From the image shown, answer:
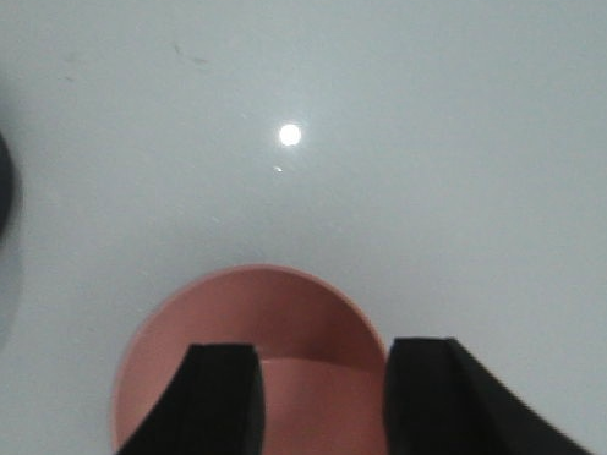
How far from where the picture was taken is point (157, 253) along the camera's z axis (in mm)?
370

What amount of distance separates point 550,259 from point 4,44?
0.401m

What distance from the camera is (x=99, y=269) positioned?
0.369 meters

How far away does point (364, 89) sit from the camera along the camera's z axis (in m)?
0.413

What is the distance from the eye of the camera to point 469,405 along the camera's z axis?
8.9cm

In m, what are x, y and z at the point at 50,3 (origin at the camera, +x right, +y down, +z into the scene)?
(-0.188, -0.167, 0.453)

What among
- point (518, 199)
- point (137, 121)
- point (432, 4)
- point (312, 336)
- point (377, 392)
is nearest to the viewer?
point (377, 392)

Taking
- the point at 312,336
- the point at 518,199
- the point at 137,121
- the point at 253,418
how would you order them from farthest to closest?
the point at 137,121 → the point at 518,199 → the point at 312,336 → the point at 253,418

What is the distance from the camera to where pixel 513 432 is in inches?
3.25

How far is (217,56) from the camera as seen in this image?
0.429 meters

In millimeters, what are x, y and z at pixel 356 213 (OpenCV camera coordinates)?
(33, -9, 375)

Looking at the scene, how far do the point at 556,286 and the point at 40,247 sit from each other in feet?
1.027

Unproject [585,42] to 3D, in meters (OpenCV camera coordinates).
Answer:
(0.196, -0.129, 0.419)

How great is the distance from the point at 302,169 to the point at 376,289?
0.302 ft

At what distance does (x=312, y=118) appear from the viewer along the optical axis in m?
0.405

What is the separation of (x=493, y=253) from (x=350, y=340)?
0.382 feet

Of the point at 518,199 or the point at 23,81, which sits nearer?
the point at 518,199

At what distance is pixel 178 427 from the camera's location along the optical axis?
3.39 inches

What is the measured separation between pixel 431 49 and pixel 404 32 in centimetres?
2.4

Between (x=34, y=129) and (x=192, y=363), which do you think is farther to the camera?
(x=34, y=129)

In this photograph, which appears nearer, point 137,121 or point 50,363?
point 50,363

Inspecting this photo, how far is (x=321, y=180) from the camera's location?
1.263 ft

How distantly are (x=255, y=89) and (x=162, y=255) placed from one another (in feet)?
0.436
